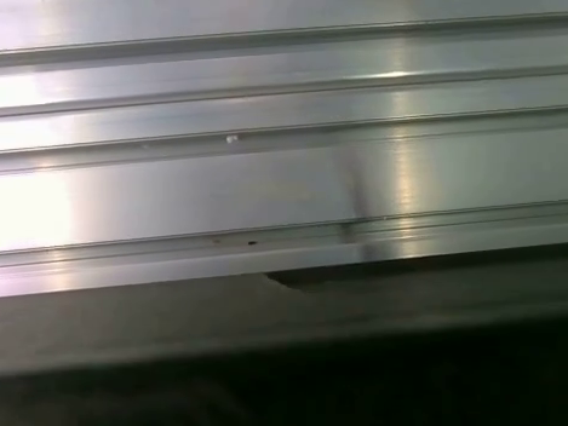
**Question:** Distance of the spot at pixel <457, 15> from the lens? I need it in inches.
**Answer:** Roughly 8.2 inches.

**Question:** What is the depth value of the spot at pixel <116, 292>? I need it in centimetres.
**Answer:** The spot at pixel <116, 292> sits about 20.3 centimetres away.

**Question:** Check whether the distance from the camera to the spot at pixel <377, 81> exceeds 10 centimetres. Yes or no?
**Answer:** Yes

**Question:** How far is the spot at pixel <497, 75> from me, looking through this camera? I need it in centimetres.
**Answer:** 21.6 centimetres from the camera.

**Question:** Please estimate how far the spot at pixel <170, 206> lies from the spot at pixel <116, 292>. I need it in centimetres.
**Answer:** My estimate is 4.4 centimetres.

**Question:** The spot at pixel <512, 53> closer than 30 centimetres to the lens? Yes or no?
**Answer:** Yes

